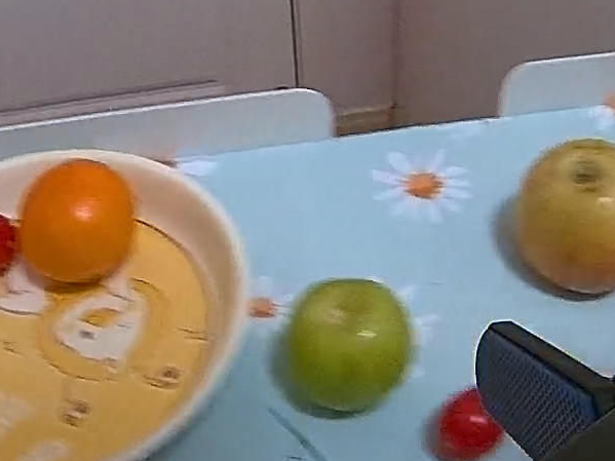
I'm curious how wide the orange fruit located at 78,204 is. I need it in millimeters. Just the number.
54

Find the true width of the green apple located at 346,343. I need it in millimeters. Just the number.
51

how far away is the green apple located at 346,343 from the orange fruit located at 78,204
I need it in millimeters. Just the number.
139

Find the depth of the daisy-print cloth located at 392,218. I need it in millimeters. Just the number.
395

